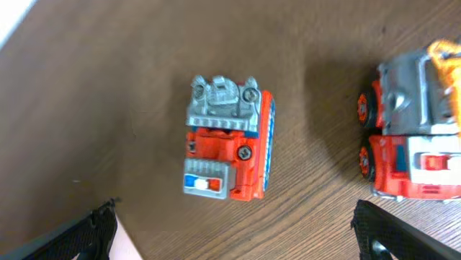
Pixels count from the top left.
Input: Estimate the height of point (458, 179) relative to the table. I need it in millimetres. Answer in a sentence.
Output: It's 69 mm up.
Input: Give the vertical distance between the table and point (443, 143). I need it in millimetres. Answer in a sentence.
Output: Its height is 70 mm.
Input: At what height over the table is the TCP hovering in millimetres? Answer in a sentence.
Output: The tips are 135 mm up.
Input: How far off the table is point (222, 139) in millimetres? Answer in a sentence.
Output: Its height is 66 mm.
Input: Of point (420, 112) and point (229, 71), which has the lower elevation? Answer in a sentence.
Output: Point (229, 71) is lower.
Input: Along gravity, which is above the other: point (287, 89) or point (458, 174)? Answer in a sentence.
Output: Point (458, 174) is higher.
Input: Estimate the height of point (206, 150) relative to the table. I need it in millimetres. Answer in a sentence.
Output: It's 64 mm up.
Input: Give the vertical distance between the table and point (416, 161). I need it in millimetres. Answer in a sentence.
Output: Its height is 67 mm.
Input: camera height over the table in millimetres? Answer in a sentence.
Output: The camera is at 226 mm.
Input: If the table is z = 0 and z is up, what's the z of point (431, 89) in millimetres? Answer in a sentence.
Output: Its height is 70 mm.
